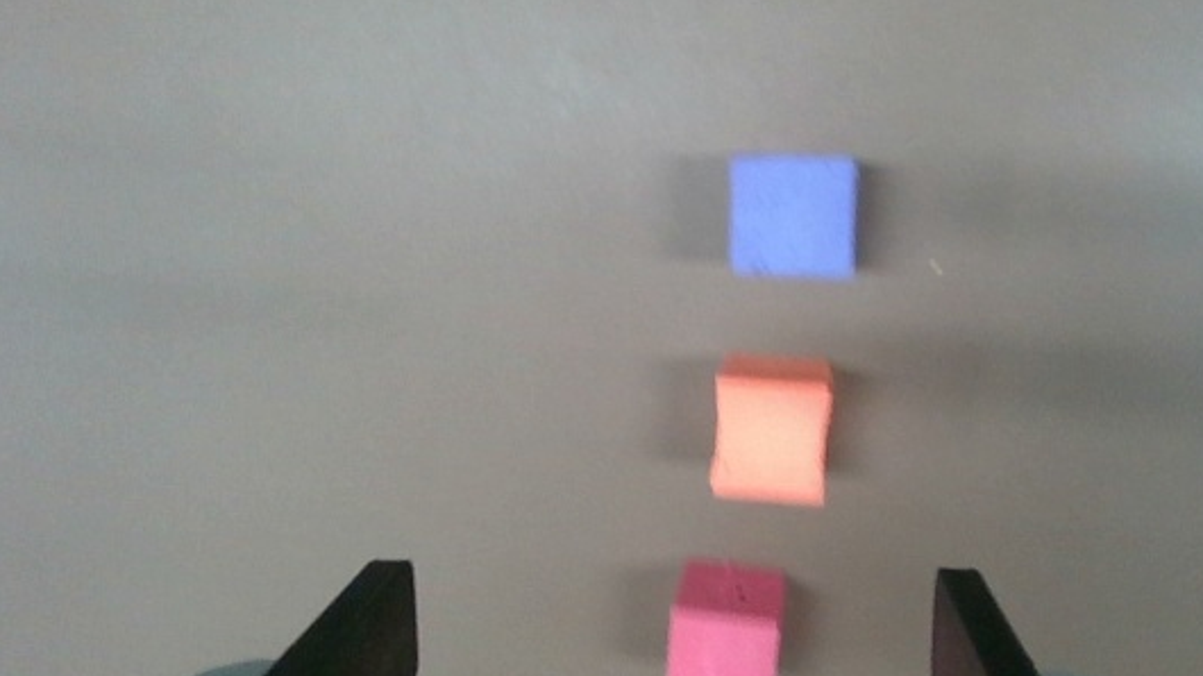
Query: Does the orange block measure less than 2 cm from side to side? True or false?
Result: false
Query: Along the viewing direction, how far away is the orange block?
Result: 45.2 cm
